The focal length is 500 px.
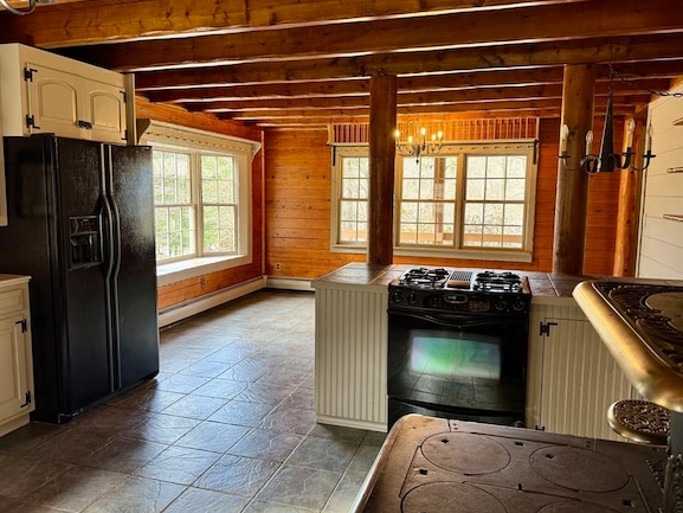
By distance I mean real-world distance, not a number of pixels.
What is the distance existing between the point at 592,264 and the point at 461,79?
3.38 metres

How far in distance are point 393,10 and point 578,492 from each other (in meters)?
2.39

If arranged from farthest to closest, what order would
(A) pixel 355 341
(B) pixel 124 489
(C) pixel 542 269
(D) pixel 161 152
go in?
(C) pixel 542 269 → (D) pixel 161 152 → (A) pixel 355 341 → (B) pixel 124 489

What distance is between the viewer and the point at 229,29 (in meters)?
2.96

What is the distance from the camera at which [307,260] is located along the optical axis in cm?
761

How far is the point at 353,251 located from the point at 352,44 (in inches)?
163

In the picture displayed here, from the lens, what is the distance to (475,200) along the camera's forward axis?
21.7 ft

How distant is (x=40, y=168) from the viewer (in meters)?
3.09

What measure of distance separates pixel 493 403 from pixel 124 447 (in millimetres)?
2166

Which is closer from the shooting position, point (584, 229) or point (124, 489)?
point (124, 489)

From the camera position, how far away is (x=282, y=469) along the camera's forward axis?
278cm

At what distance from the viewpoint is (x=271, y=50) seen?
357cm

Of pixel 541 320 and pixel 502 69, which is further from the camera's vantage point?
pixel 502 69

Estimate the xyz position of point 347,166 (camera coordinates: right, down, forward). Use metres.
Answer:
(0.09, -1.29, 7.20)

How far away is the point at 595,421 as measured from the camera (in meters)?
2.80

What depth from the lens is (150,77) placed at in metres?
4.68

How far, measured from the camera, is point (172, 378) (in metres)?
4.13

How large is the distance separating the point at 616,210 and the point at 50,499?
249 inches

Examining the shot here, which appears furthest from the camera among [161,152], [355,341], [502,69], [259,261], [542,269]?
[259,261]

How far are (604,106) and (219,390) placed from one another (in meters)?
4.95

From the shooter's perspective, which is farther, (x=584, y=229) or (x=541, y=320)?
(x=584, y=229)

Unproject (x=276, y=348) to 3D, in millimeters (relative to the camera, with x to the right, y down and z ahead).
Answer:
(-632, 899, 4937)

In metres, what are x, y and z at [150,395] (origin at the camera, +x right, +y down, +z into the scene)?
(-1.41, 1.02, 3.78)
